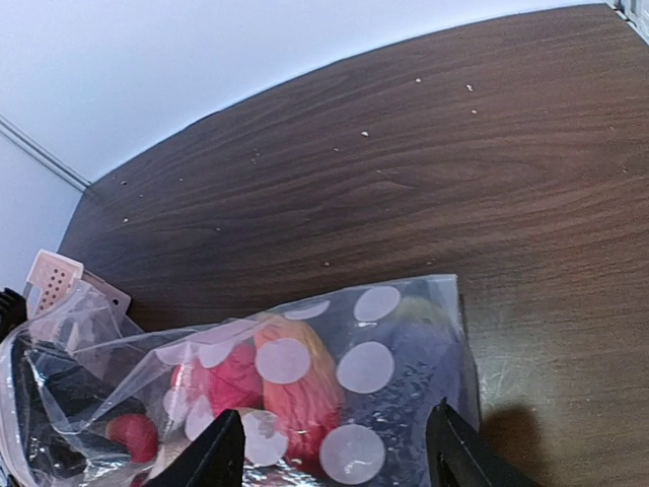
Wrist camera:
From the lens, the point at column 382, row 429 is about 0.133 metres away.
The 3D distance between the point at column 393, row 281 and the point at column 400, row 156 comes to 0.115 metres.
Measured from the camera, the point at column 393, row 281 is 0.234 metres away.
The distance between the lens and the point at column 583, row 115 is 0.217 metres.
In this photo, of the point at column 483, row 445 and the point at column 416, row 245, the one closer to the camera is the point at column 483, row 445.
